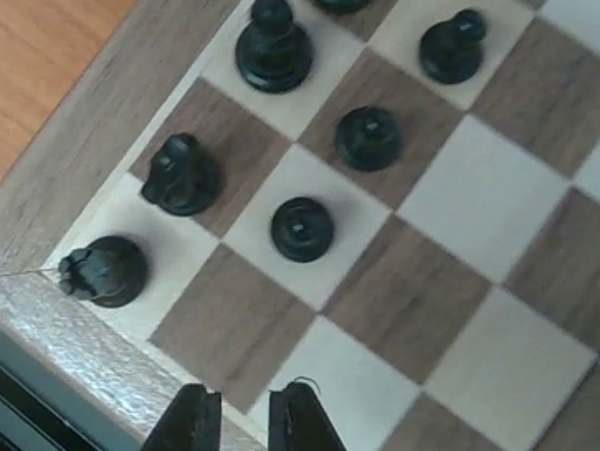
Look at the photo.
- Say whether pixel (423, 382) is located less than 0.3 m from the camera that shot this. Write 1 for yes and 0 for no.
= 1
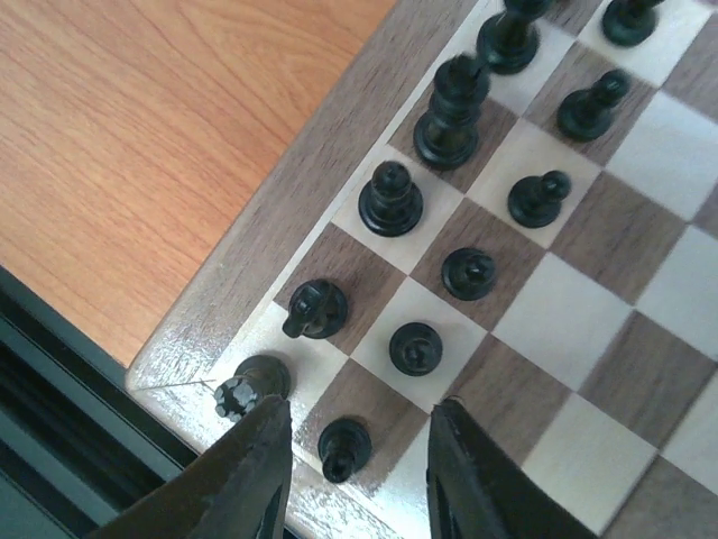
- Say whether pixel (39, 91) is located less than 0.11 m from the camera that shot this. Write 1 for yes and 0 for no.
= 0
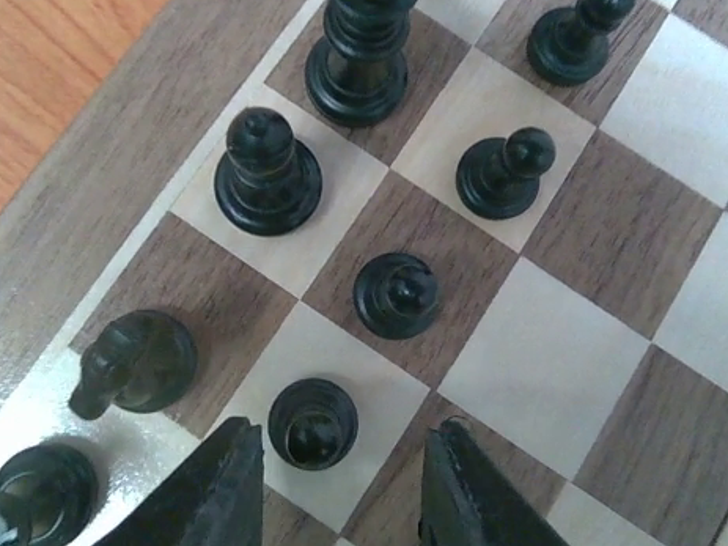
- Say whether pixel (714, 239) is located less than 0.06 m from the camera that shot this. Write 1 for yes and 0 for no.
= 0
